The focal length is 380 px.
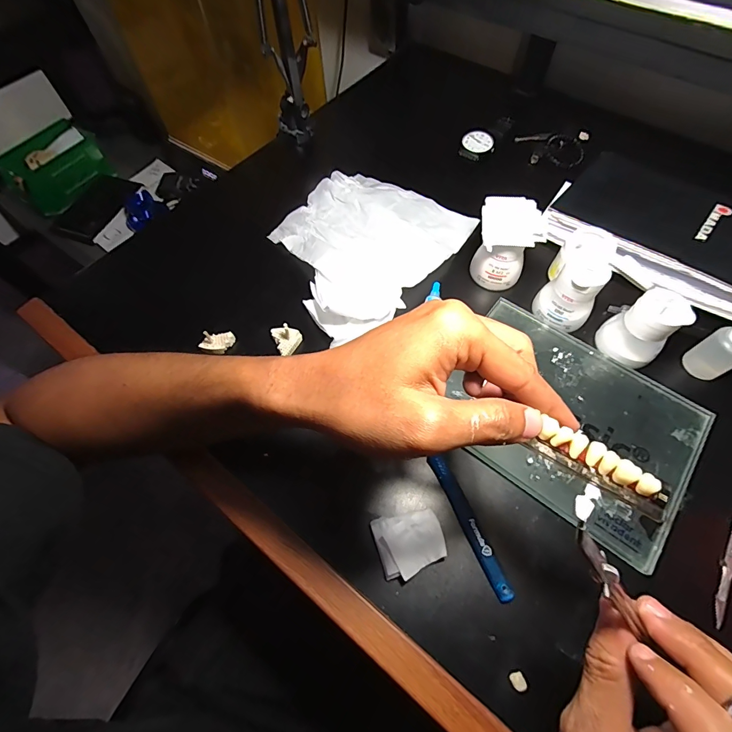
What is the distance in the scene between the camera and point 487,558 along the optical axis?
0.907ft

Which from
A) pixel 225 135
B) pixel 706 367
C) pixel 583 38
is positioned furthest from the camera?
pixel 225 135

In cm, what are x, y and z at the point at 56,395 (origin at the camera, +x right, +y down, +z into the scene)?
(-19.4, 1.9, 24.1)

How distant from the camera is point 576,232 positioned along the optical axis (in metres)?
0.361

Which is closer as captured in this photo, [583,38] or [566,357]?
[566,357]

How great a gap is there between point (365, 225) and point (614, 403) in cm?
30.2

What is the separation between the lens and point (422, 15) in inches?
23.48

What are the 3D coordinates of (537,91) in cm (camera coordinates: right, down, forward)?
(25.1, -40.3, 56.4)

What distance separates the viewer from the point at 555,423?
19.0cm

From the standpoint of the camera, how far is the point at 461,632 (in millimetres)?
262

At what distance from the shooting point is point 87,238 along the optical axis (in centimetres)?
68.0

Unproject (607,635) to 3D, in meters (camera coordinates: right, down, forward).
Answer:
(0.114, 0.127, 0.182)

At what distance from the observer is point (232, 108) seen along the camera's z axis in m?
0.595

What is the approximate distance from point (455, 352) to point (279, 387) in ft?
0.285

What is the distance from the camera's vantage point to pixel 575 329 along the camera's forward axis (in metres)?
0.366

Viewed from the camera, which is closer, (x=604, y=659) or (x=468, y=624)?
(x=604, y=659)

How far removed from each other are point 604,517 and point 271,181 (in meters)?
0.533

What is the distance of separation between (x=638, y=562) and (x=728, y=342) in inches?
7.67

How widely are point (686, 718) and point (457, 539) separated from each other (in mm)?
154

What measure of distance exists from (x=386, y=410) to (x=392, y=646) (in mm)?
188

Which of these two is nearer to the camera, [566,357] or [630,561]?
[630,561]

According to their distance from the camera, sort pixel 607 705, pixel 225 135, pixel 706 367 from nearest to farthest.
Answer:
1. pixel 607 705
2. pixel 706 367
3. pixel 225 135

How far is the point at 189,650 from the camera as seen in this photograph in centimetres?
45.7
